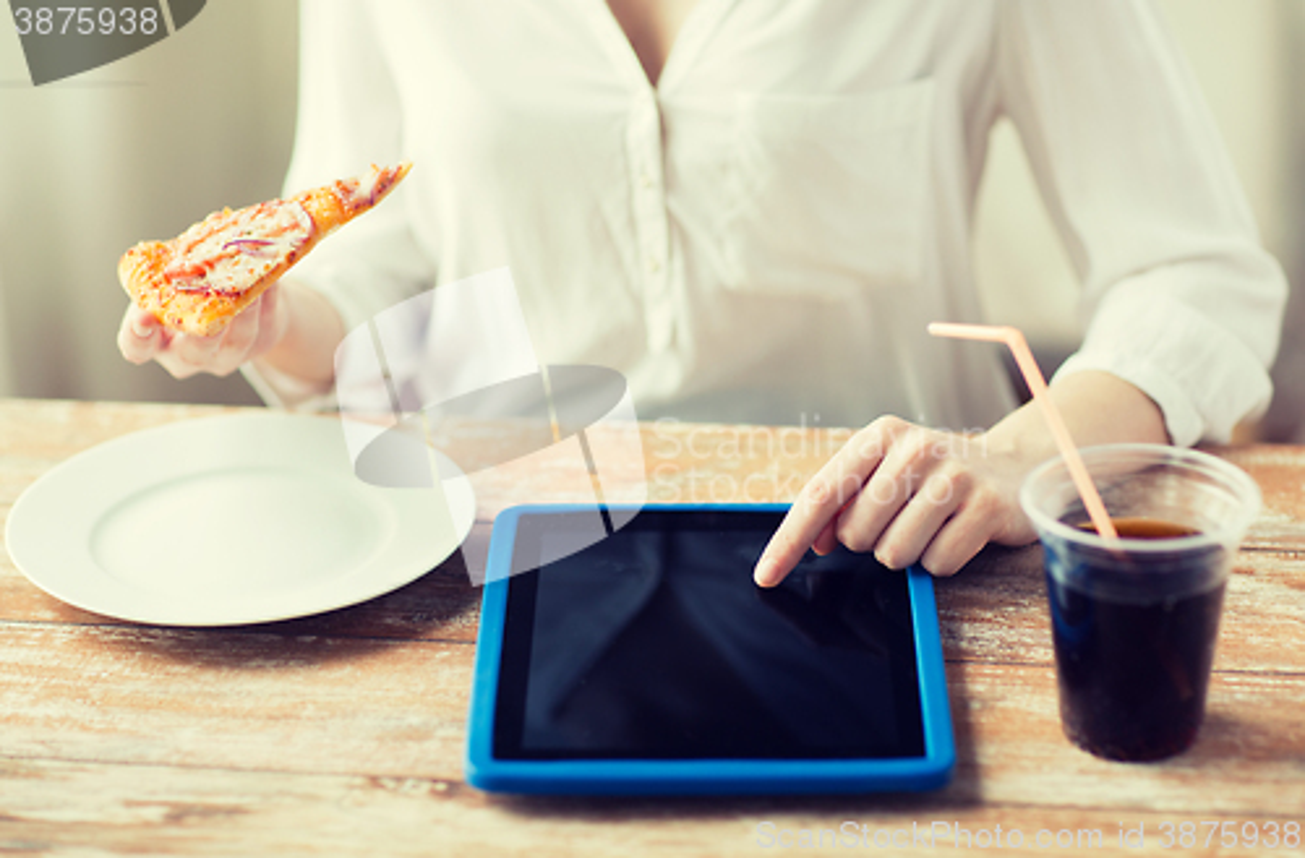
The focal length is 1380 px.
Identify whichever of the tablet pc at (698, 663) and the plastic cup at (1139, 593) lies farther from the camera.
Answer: tablet pc
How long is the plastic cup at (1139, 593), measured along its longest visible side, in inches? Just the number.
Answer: 4.8
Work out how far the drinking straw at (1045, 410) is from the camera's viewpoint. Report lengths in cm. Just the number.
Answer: 54.3
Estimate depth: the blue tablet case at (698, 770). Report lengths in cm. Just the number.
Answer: 53.3
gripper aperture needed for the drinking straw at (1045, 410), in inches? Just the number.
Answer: 0.2
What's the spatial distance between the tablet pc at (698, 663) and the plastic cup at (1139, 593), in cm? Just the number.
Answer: 18.4
